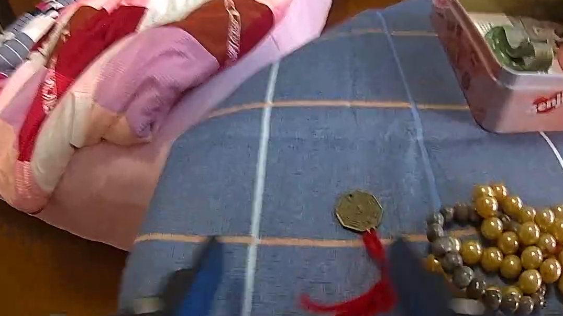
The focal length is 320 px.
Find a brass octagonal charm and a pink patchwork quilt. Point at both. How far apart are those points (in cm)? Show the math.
Brass octagonal charm: at (357, 212), depth: about 15.0 cm
Pink patchwork quilt: at (134, 43), depth: about 41.6 cm
Offset across the image: about 34.5 cm
Depth offset = 41.6 - 15.0 = 26.6 cm
Total distance = sqrt(offset across the image^2 + depth offset^2) = sqrt(34.5^2 + 26.6^2) = 43.6 cm
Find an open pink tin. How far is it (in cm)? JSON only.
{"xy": [558, 106], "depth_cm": 15.1}
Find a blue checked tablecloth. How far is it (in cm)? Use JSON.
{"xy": [333, 143], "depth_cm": 17.7}
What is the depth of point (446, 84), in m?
0.205
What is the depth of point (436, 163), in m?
0.165
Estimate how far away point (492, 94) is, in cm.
16.3
